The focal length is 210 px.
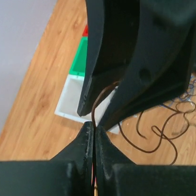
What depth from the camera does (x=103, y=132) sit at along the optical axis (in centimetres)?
12.3

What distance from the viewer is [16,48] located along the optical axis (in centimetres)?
74.1

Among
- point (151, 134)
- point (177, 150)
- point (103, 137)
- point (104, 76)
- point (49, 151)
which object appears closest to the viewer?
point (103, 137)

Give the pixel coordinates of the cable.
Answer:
(156, 132)

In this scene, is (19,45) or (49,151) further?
(19,45)

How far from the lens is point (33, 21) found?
0.774 metres

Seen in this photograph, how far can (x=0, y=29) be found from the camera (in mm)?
675

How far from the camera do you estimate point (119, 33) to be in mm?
130

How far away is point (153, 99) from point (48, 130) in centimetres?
56.3

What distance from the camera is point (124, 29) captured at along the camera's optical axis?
0.130 m

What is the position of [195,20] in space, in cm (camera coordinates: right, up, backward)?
(3.5, 2.8, -7.3)

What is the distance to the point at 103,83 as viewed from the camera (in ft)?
0.520

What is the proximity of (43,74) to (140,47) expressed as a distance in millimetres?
689

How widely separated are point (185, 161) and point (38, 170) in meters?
0.490

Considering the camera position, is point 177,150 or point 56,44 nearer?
point 177,150

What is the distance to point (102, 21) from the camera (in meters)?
0.114

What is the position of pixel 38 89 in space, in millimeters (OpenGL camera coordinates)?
(-213, 31, -737)

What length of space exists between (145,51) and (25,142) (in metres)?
0.675
